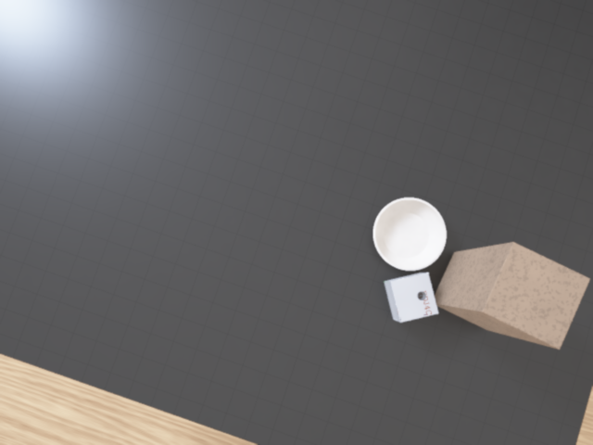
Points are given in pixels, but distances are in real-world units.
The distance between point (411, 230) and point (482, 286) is 228 mm.
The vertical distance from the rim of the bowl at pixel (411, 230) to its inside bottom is 28 mm.
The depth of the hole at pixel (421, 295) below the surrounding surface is 21 mm.
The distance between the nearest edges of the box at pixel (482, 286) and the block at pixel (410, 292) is 7 mm.
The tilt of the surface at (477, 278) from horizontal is 90 degrees.
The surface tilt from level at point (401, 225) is 0 degrees.
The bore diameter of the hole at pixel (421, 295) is 13 mm.
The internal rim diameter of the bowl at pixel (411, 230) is 107 mm.
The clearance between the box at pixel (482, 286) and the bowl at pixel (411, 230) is 25 mm.
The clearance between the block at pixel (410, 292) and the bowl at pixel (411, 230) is 7 mm.
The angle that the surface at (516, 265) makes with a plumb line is 90 degrees.
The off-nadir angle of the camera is 6 degrees.
